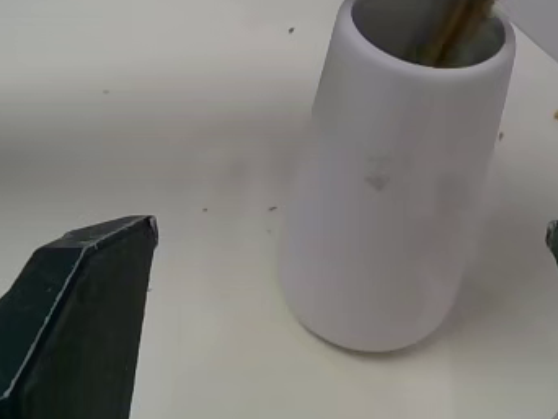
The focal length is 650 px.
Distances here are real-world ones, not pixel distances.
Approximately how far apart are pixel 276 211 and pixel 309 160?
92 mm

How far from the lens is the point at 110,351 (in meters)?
0.083

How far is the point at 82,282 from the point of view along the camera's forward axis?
0.238ft

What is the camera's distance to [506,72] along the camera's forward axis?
0.660 feet

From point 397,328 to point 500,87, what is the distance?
4.56 inches

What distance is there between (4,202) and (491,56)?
0.794 ft

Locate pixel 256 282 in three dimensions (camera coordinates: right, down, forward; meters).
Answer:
(-0.010, 0.034, 0.303)

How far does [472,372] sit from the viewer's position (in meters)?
0.283

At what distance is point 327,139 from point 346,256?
4.8 centimetres

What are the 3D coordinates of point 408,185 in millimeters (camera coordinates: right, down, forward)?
(44, -8, 217)

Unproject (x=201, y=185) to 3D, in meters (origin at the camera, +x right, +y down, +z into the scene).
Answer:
(-0.040, -0.013, 0.340)

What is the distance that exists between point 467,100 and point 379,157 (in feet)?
0.111

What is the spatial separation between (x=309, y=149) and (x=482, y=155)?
63mm

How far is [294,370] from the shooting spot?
277 mm

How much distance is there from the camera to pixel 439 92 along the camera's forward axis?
0.621 ft

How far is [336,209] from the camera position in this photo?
0.772ft

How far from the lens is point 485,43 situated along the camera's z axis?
8.30 inches

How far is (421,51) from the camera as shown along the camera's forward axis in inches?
8.87
